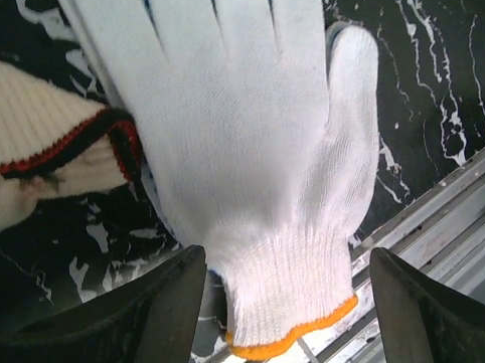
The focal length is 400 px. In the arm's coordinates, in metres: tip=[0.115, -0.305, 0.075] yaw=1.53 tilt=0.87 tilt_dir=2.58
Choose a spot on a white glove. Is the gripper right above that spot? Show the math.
White glove: at (260, 144)
Going straight down, the gripper lands at: (236, 231)
Gap right in the picture ~ 0.013 m
Gap up in the picture ~ 0.042 m
Picture right, in the arm's axes = (cos(yaw), sin(yaw)) = (cos(1.53), sin(1.53)) = (0.041, 0.999)
Picture up, in the arm's axes = (-sin(yaw), cos(yaw)) = (-0.999, 0.041)
Move = gap right * picture right + gap up * picture up = 0.013 * (0.041, 0.999) + 0.042 * (-0.999, 0.041) = (-0.041, 0.015) m
Target = tip + move = (0.115, -0.305) + (-0.041, 0.015) = (0.074, -0.290) m
Length of the move = sqrt((-0.041)**2 + 0.015**2) = 0.044 m
Lined up (within 0.02 m)? 0.044 >= 0.02, so no
